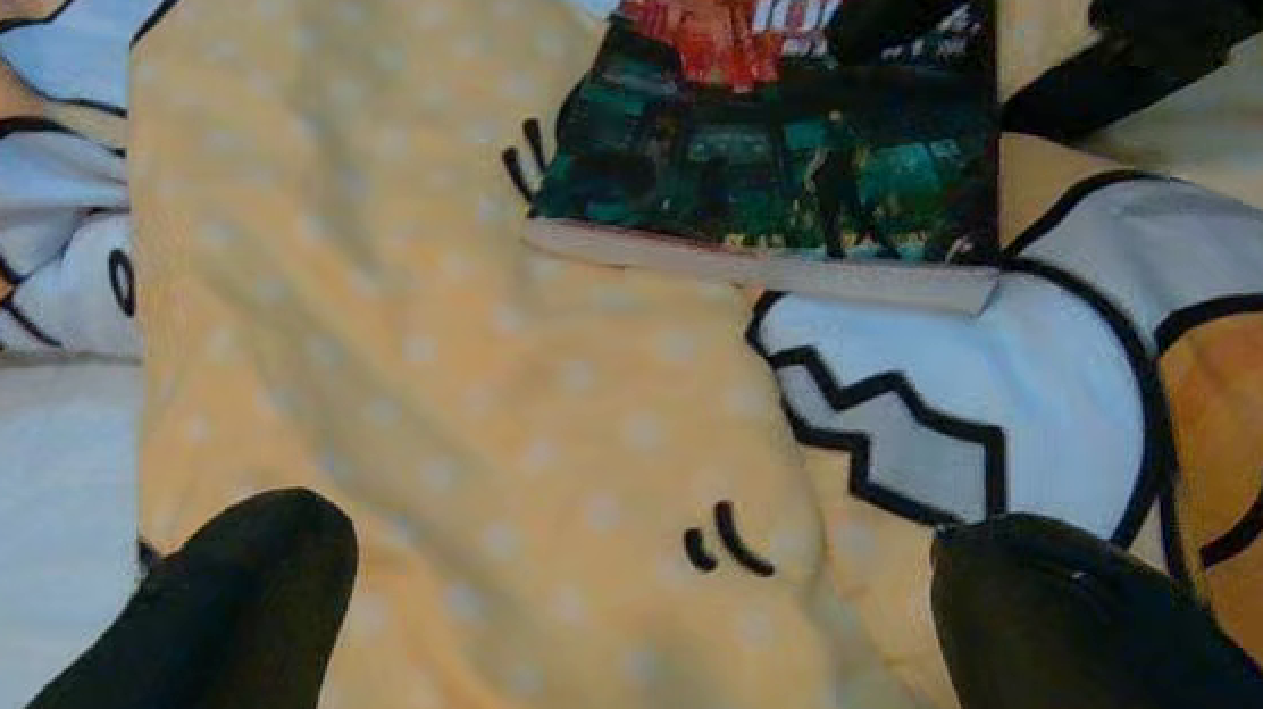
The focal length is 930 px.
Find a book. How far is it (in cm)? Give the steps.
Pixel: (725, 153)
Opposite edges: (586, 76), (999, 123)
Apparent size = √((999 − 586)² + (123 − 76)²) = 416 px
Real size ≈ 13.6 cm
Depth = focal length × real size ÷ apparent size = 930 × 13.6 ÷ 416 = 30.4 cm
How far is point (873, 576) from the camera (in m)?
0.235
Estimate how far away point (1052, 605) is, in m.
0.081
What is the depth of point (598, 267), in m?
0.281
